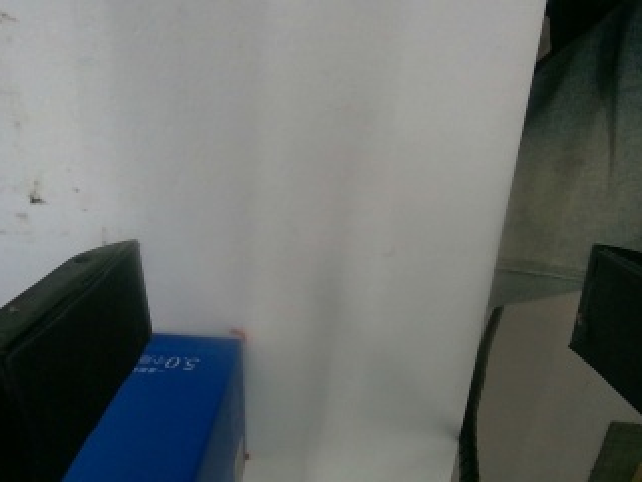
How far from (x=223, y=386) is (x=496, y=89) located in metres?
0.203

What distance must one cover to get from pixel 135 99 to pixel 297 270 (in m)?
0.123

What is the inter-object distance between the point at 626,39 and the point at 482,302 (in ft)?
0.806

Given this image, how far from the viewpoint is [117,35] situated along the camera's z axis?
8.20 inches

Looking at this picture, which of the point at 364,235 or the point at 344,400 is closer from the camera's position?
the point at 364,235

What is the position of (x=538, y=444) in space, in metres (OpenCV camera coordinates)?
(0.540, 0.506, 1.077)

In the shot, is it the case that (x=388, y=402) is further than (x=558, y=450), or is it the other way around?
(x=558, y=450)

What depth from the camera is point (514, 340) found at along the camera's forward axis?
975 millimetres

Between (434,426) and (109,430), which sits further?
(434,426)

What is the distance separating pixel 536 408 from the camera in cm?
104.1

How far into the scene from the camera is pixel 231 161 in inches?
8.95

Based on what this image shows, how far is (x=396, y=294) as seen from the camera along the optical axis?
25.1 cm

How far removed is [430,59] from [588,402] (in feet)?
3.674

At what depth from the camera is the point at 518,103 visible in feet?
0.710

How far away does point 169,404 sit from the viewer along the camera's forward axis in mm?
209

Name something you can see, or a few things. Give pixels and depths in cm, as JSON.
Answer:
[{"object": "blue box", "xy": [163, 412], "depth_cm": 20.4}, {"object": "white sheet", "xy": [293, 181], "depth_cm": 23.1}]

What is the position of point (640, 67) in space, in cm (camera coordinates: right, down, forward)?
(23.7, -12.9, 32.2)

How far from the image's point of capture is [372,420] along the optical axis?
0.921 feet
